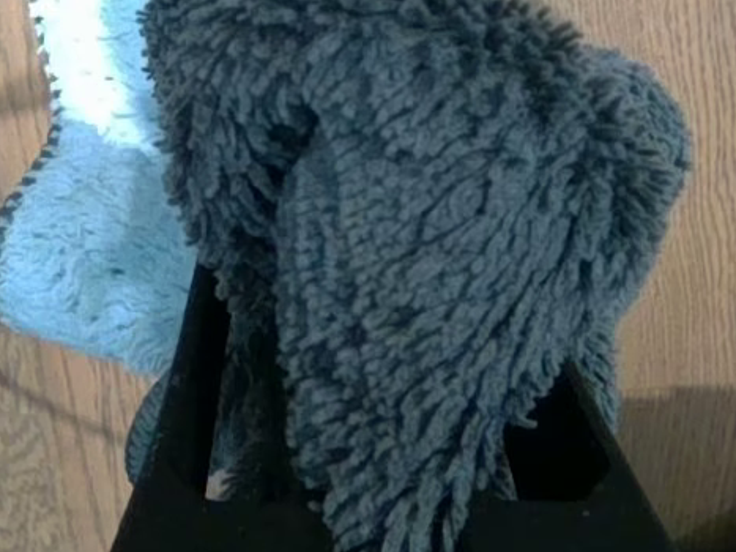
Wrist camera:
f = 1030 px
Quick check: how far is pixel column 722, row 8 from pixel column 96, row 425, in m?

0.391 m.

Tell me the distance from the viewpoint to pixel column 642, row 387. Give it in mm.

582 mm.

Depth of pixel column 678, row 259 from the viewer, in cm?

54.6 cm.

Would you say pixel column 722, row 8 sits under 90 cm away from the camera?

Yes.

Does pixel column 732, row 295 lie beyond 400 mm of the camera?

Yes.

